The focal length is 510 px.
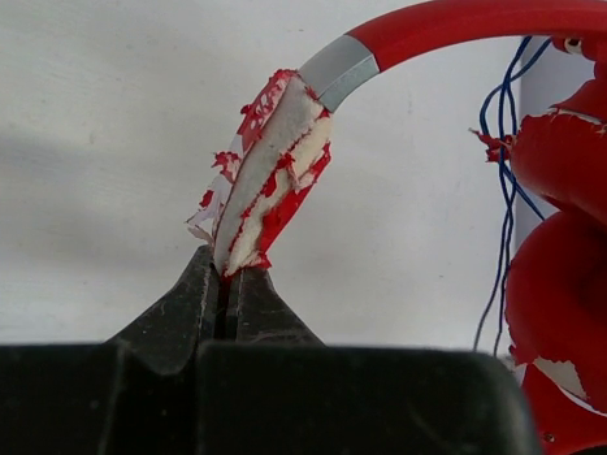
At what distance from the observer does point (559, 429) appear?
19.6 cm

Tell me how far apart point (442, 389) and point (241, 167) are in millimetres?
86

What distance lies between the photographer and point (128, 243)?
30.7 cm

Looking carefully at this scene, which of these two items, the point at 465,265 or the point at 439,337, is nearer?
the point at 439,337

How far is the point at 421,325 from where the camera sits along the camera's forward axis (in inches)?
21.87

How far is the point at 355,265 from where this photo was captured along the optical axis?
47.2 centimetres

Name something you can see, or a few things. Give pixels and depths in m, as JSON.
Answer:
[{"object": "red ear cups", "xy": [601, 219], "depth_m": 0.140}, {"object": "headband", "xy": [281, 165], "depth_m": 0.112}]

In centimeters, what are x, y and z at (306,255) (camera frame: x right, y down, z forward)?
(0.1, 2.3, 42.5)

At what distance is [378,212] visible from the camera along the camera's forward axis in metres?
0.497

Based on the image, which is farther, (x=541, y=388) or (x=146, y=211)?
(x=146, y=211)

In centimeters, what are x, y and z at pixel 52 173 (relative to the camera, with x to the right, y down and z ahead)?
(-14.1, -3.0, 27.2)

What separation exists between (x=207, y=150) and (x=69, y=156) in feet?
0.322

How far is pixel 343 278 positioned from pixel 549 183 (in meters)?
0.322

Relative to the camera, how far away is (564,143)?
13.8 cm

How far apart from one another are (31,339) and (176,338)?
0.751 feet

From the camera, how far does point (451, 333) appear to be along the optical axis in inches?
23.63

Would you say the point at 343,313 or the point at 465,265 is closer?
the point at 343,313

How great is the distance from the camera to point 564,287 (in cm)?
17.4
